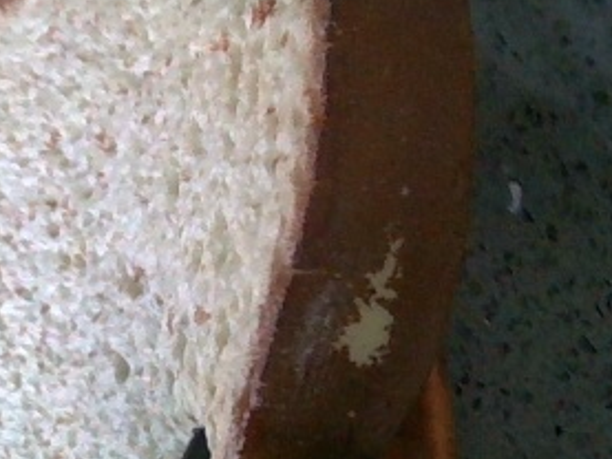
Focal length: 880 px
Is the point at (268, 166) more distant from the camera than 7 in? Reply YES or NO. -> NO.
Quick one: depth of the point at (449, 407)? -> 5.6 in.
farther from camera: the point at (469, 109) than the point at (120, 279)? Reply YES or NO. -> NO.
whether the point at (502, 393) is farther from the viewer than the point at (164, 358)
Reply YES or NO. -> YES.
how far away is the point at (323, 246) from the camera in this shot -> 3.1 in.
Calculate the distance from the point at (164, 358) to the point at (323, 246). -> 1.7 in.
